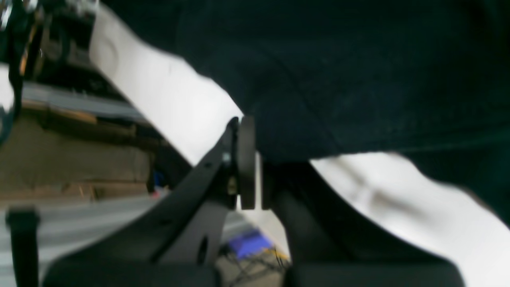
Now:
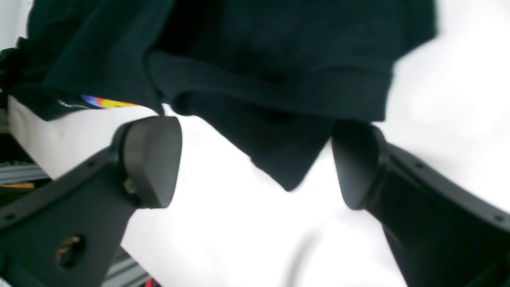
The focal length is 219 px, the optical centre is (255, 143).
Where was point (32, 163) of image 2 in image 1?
[99, 97]
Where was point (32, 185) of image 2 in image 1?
[94, 119]
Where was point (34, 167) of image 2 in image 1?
[101, 101]
